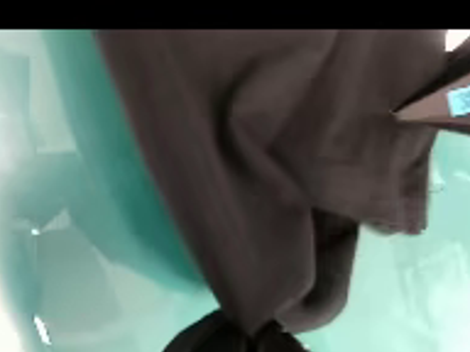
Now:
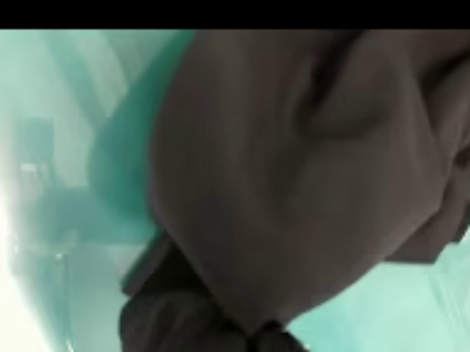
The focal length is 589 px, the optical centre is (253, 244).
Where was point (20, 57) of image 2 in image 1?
out of view
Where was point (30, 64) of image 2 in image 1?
out of view
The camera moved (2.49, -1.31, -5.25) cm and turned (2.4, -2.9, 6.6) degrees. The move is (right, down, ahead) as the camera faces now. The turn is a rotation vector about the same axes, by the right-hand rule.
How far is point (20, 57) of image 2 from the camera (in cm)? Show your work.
In image 1: out of view, so can't triangulate
Depth ≈ 32.4 cm
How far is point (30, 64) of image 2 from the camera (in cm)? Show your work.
In image 1: out of view, so can't triangulate
Depth ≈ 32.7 cm
